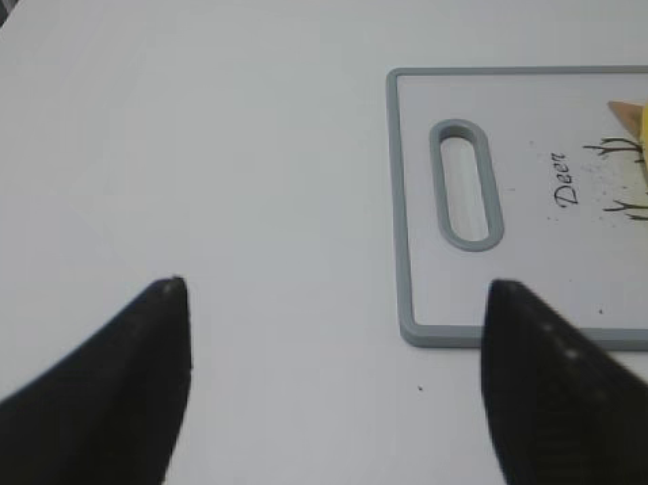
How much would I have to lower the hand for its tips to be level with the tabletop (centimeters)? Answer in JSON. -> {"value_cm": 23.0}
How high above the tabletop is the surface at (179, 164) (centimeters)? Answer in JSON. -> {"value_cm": 0.0}
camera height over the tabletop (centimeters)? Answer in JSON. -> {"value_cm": 34.1}
